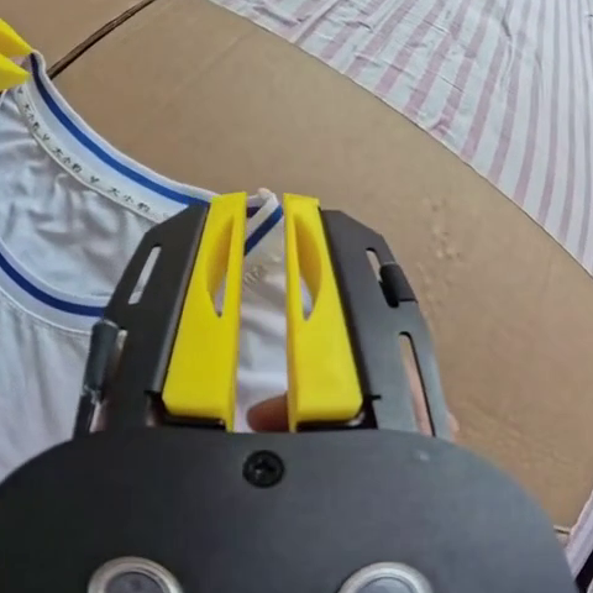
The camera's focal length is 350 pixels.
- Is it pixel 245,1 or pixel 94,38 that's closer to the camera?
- pixel 94,38
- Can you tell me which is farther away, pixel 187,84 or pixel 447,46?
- pixel 447,46
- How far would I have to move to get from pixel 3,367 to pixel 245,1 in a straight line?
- approx. 20.1 in
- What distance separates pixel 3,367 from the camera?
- approx. 8.6 in
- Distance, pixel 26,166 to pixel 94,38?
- approx. 6.5 in
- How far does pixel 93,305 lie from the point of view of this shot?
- approx. 9.6 in
